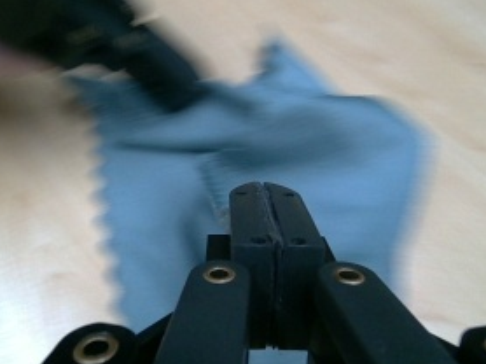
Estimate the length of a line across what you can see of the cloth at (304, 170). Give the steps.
Real size ≈ 16.7 cm
Opposite edges: (108, 207), (422, 149)
Size in the image = √((422 - 108)² + (207 - 149)²) = 319 px
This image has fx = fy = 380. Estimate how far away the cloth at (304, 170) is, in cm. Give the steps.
Distance = focal length × real size / size in the image = 380 × 16.7 / 319 = 19.9 cm
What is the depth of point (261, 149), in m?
0.191
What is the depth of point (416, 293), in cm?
16.4
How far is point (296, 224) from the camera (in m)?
0.087
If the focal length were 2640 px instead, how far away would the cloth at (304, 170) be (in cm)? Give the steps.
Distance = focal length × real size / size in the image = 2640 × 16.7 / 319 = 138.2 cm
